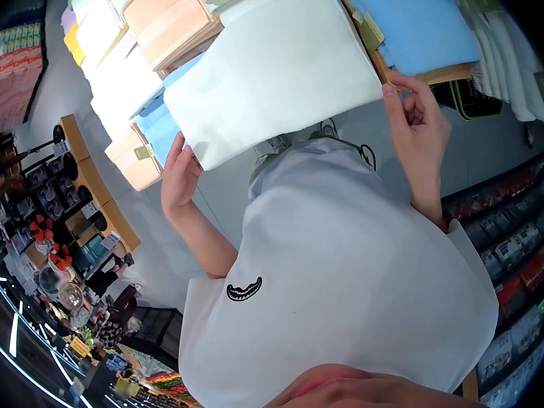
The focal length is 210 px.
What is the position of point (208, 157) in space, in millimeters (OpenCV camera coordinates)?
(-106, -80, 336)

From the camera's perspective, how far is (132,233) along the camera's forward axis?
7.015 feet

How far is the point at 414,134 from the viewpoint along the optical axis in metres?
0.192

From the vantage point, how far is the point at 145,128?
457 mm

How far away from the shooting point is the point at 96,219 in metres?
2.000

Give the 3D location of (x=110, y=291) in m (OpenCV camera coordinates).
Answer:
(-2.492, 1.356, 2.309)

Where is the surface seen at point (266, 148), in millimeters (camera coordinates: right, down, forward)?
(-36, -388, 1419)

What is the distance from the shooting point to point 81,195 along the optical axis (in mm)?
1632

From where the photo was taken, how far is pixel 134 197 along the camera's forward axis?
1.905 metres

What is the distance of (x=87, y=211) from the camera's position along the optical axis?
1.606 metres

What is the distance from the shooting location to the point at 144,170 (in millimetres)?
533

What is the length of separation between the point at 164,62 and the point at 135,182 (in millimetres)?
418

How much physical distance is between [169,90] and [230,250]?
363mm

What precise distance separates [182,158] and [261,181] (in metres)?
0.305

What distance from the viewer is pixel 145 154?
0.501 metres
